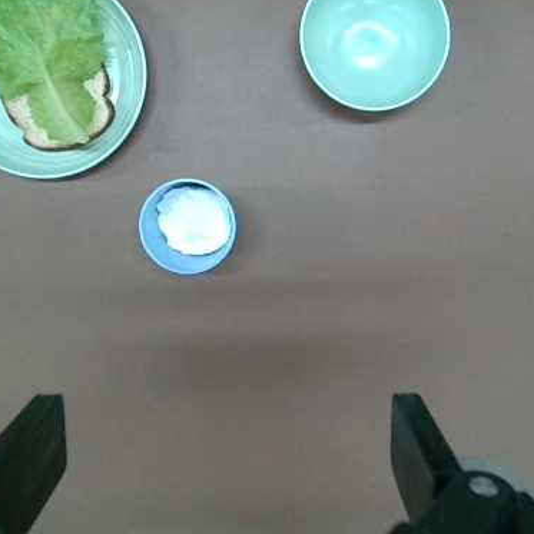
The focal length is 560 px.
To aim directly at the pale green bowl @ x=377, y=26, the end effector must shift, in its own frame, up.
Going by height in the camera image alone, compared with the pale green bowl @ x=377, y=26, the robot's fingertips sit lower.
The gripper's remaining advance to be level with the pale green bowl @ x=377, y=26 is 38.8 cm.
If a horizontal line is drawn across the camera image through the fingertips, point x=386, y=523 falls below it.
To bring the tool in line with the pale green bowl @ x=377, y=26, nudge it right.
